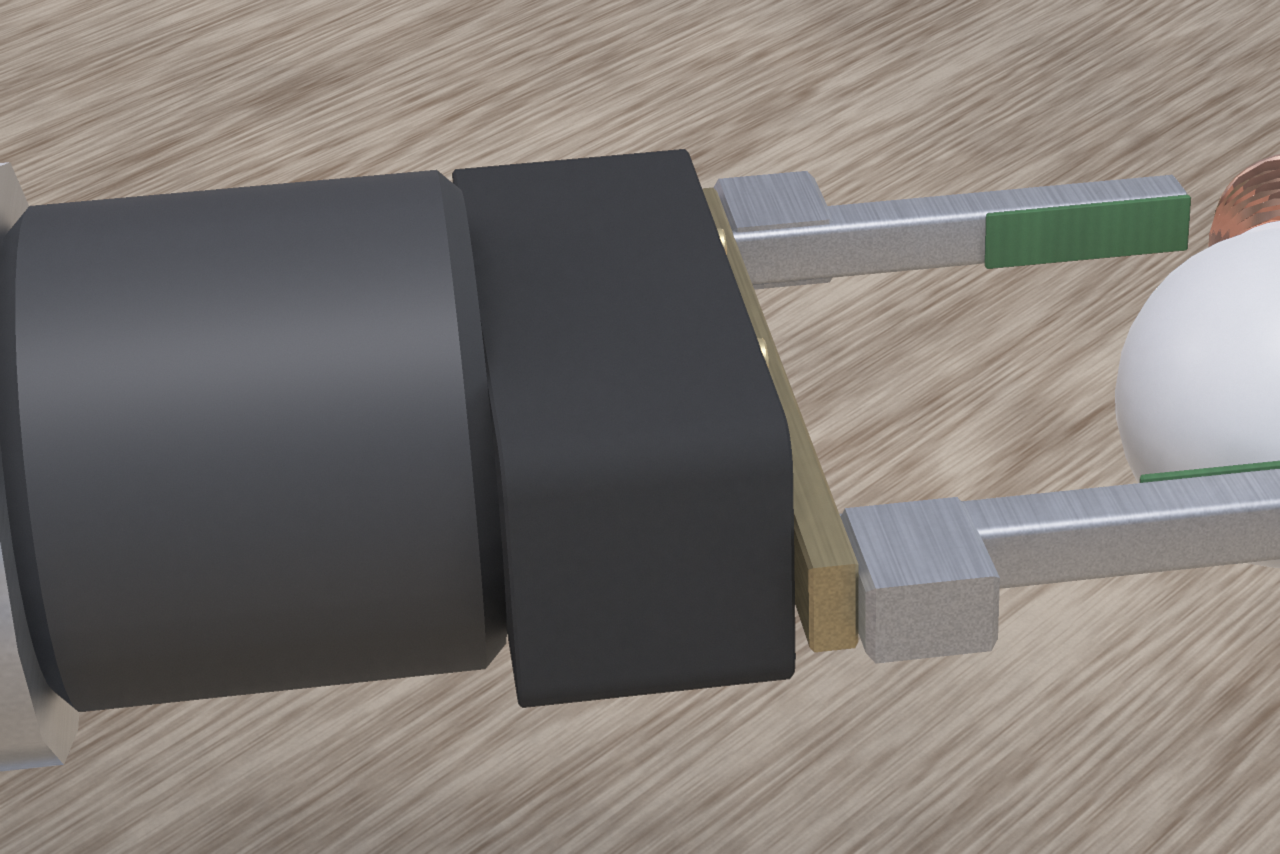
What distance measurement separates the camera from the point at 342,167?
0.72 meters

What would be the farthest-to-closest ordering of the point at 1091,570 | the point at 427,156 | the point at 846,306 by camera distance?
1. the point at 427,156
2. the point at 846,306
3. the point at 1091,570

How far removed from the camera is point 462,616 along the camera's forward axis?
13.13 inches

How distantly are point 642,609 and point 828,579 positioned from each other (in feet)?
0.08

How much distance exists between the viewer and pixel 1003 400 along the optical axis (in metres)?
0.64

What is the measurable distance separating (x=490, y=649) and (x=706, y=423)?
49mm

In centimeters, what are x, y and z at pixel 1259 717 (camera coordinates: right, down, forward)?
(12.9, 6.1, 54.9)

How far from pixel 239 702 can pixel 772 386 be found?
0.25 m

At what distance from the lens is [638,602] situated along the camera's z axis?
0.32 meters

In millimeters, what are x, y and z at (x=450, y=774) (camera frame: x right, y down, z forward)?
(-38, 69, 526)

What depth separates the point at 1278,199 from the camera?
380 millimetres

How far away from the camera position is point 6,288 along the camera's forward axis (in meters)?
0.33

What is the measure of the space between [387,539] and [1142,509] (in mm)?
93

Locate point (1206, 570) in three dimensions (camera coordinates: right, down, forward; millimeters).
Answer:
(127, 32, 589)

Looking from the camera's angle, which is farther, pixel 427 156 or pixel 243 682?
pixel 427 156

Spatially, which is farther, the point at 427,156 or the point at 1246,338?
the point at 427,156

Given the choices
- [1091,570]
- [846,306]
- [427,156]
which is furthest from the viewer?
[427,156]

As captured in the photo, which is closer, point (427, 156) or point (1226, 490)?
point (1226, 490)

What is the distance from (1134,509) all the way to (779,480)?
4.4 cm

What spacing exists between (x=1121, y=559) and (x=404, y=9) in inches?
20.42

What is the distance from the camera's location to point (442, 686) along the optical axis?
0.55 m

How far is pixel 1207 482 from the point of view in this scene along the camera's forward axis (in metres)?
0.33

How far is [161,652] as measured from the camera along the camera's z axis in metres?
0.33
